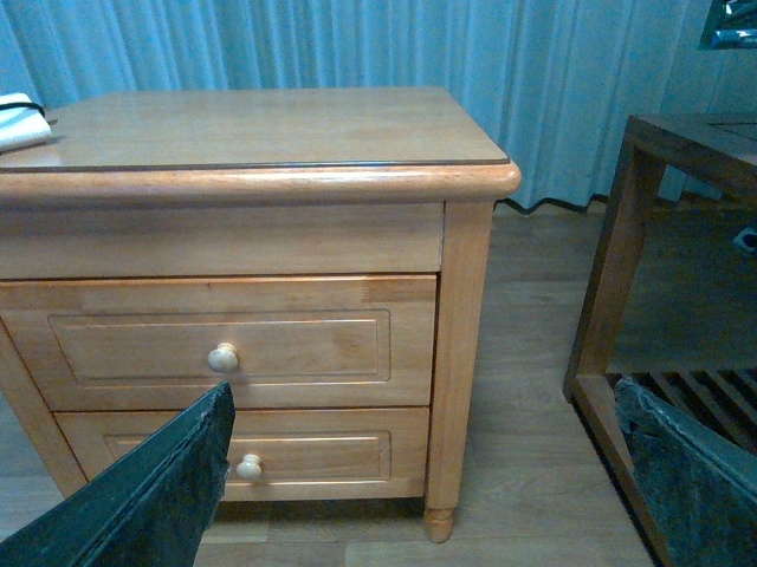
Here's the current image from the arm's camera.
Question: Would shoving the round knob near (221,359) rightward bring it closer to the middle of the picture?
Answer: Yes

Question: Which half of a mirrored copy of this photo contains the round knob, right or left?
Answer: Right

